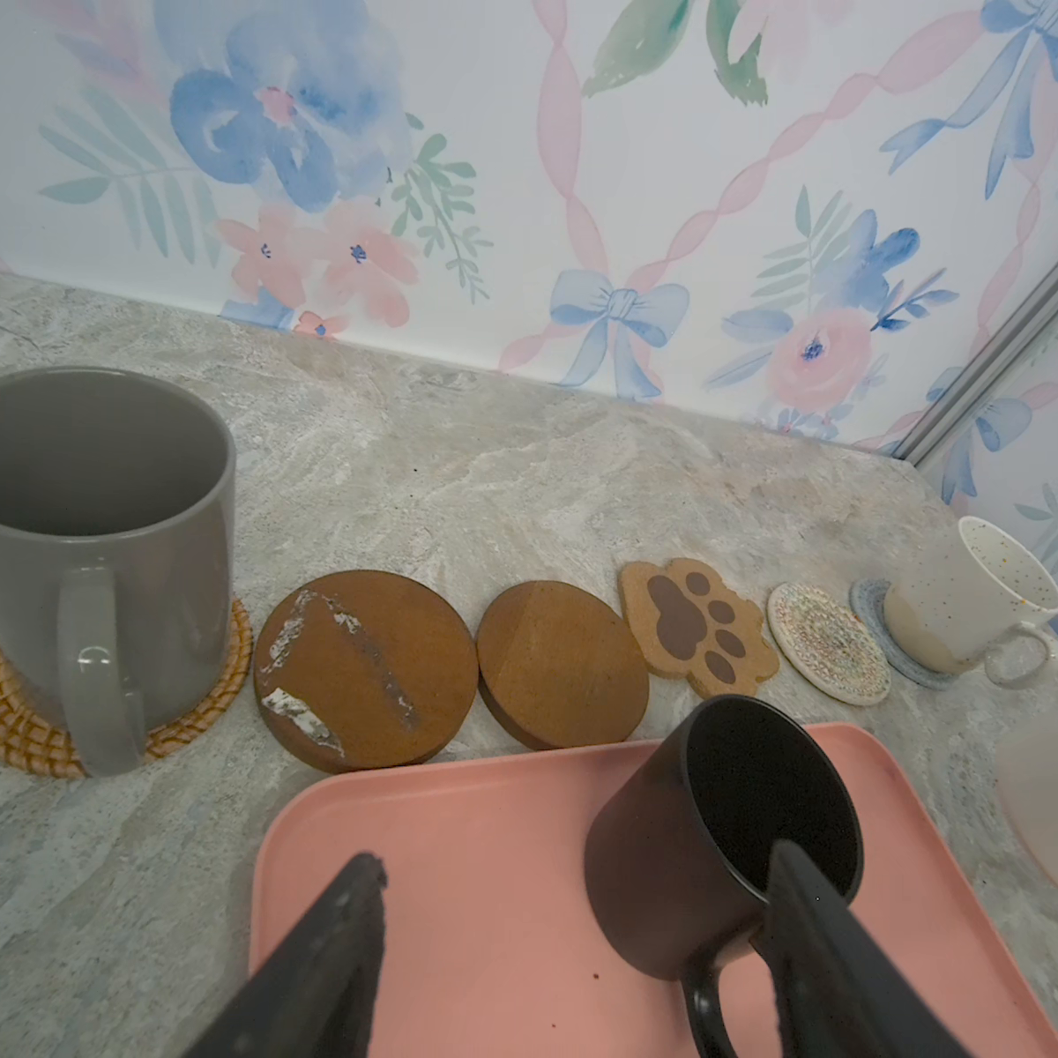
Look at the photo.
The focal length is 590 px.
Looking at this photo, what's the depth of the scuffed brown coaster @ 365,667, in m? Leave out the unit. 0.297
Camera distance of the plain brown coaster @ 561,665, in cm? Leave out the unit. 34.4
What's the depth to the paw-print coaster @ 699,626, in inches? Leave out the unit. 16.4
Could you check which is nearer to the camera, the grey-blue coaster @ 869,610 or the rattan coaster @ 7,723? rattan coaster
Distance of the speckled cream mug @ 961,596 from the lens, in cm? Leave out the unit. 44.5
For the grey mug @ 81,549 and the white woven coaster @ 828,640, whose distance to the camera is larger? white woven coaster
